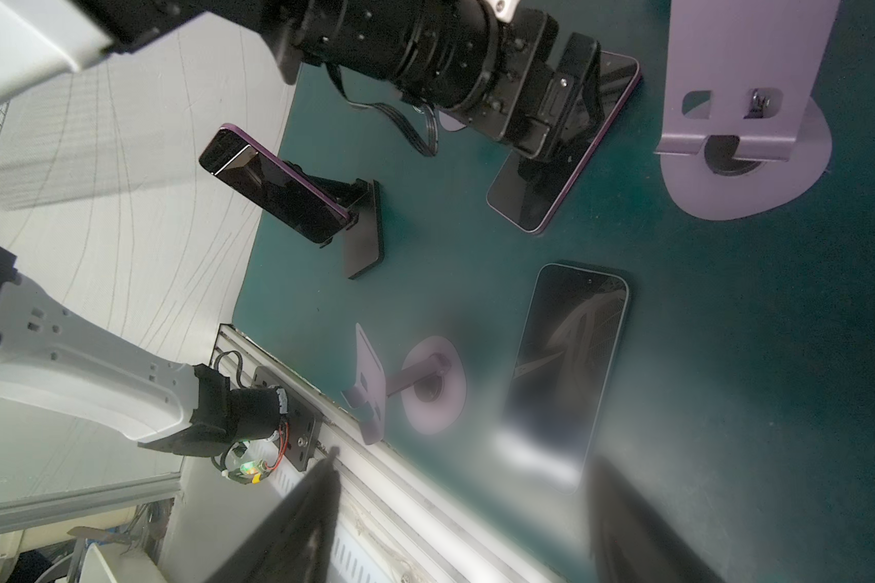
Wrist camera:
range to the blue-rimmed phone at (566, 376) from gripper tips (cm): 18
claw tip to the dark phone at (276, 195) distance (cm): 38
